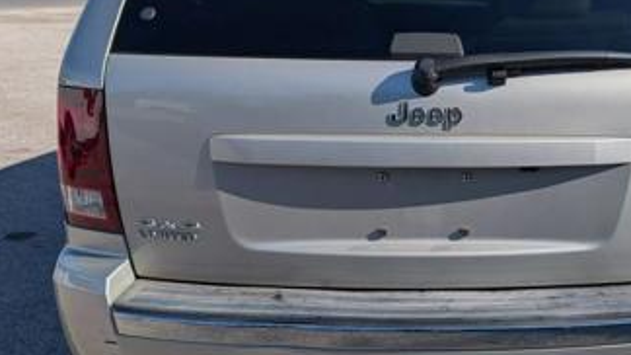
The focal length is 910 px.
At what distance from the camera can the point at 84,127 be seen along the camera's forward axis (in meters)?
2.60

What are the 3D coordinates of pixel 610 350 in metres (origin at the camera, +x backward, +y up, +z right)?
(-2.37, -0.46, 0.78)

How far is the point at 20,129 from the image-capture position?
823cm

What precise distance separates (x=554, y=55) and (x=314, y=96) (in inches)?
25.8

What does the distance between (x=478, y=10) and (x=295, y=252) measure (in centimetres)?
87

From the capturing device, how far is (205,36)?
256 cm

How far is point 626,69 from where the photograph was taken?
242cm

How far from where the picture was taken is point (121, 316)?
252 cm

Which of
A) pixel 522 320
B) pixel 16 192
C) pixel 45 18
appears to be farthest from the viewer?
pixel 45 18

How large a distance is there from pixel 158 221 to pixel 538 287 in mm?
1077

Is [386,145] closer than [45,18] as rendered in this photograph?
Yes

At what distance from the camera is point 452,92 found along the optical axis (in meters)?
2.40

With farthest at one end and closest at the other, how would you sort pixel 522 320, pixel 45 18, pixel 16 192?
pixel 45 18, pixel 16 192, pixel 522 320

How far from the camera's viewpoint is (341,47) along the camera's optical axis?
2492 mm

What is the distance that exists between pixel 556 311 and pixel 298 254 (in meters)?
0.72

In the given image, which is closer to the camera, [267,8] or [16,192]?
[267,8]

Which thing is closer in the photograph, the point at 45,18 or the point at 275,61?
the point at 275,61

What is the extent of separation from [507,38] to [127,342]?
1.32 metres

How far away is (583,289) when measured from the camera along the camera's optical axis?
8.32 ft

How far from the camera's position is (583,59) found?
2407 millimetres

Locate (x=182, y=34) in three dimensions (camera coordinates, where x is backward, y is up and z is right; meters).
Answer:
(-2.58, 0.40, -0.36)

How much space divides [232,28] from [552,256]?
1097 mm

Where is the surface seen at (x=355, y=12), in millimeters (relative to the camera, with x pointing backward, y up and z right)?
(-2566, 464, 113)
